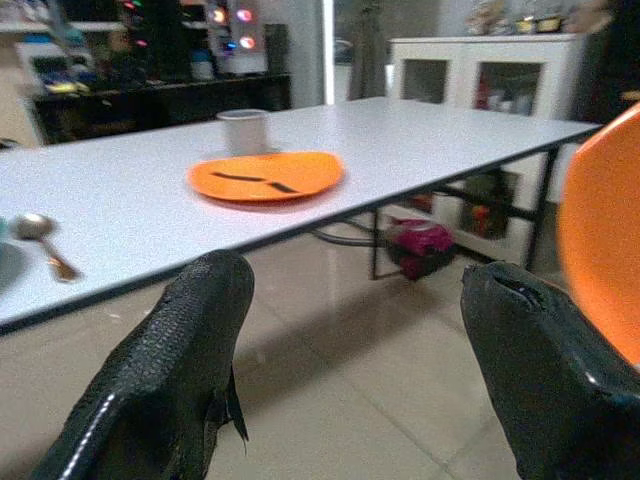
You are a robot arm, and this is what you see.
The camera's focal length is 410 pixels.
Of pixel [182, 288] and pixel [267, 159], the shallower in depth is pixel [182, 288].
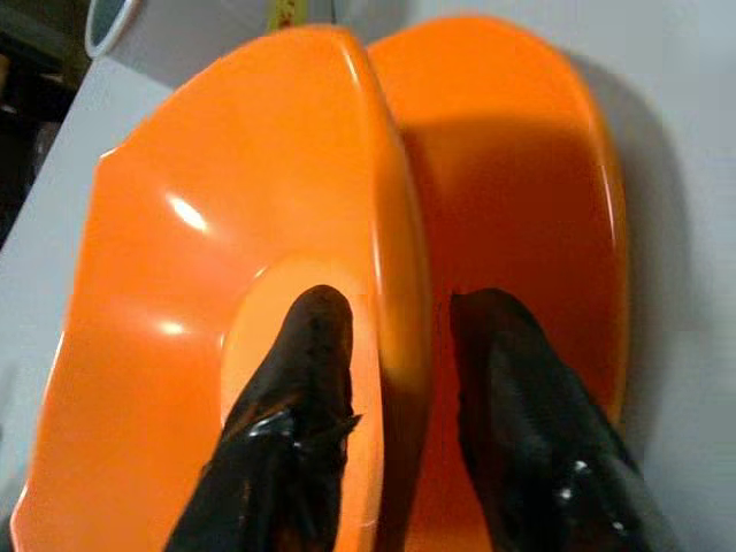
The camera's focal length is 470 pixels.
Of pixel [383, 196] and pixel [692, 173], the shallower in depth is pixel [383, 196].
